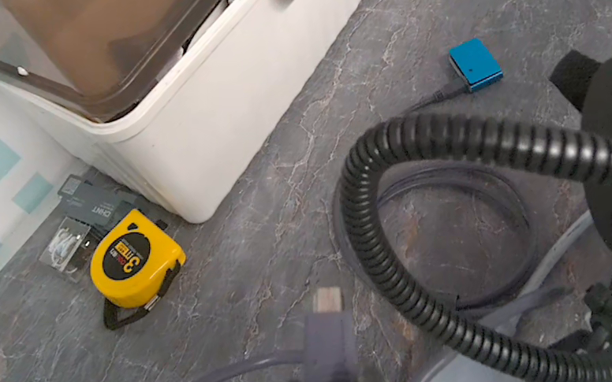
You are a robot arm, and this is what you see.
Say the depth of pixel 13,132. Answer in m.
Roughly 0.45m from the viewpoint.

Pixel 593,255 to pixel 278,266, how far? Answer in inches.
Around 8in.

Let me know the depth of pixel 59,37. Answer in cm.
Estimated at 26cm.

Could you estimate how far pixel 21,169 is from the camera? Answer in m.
Pixel 21,169 sits about 0.47m away.

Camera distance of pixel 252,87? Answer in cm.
I'd estimate 38cm.

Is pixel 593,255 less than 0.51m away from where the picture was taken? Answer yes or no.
Yes.

